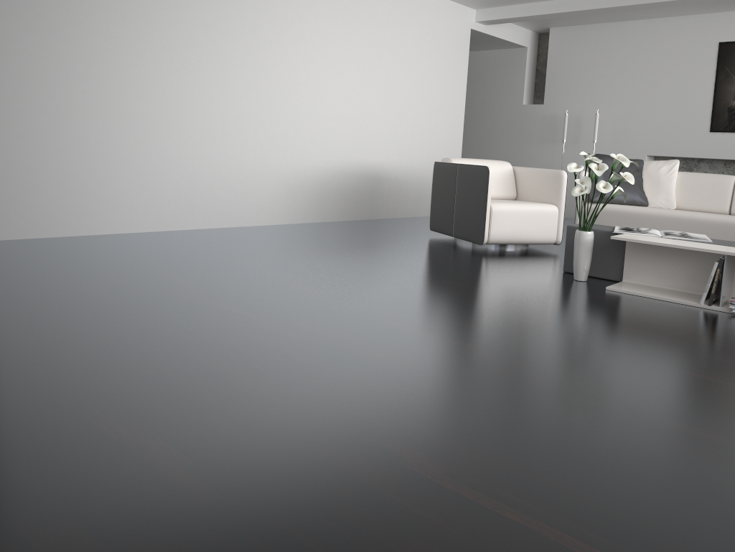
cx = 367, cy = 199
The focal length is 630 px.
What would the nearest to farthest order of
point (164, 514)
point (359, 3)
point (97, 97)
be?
1. point (164, 514)
2. point (97, 97)
3. point (359, 3)

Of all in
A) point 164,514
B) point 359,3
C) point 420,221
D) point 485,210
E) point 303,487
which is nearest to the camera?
point 164,514

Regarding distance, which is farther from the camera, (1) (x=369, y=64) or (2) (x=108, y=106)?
(1) (x=369, y=64)

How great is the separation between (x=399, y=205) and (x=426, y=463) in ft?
18.1

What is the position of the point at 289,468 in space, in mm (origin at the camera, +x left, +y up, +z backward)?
(176, -604, -1424)

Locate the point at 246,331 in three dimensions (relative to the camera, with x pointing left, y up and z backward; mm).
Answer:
(465, -506, -2432)

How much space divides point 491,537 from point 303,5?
16.9 ft

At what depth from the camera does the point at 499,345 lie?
2.46m

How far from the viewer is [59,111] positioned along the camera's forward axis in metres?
4.25

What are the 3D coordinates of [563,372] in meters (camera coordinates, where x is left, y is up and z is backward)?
(-0.68, -0.60, -2.19)

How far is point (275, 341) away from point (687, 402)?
1.40 m

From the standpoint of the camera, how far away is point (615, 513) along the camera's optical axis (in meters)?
1.32

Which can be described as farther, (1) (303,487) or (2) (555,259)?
(2) (555,259)

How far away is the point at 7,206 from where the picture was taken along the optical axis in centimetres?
407

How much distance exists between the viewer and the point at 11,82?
4.01 m

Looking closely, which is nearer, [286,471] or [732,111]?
[286,471]

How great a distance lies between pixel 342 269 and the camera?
12.5 feet

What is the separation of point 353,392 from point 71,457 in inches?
30.9

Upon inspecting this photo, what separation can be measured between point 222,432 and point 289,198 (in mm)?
4285

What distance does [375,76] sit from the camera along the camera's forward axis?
649cm

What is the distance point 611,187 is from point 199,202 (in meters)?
3.14

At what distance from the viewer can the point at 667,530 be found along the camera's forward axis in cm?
127

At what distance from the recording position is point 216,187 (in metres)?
5.21
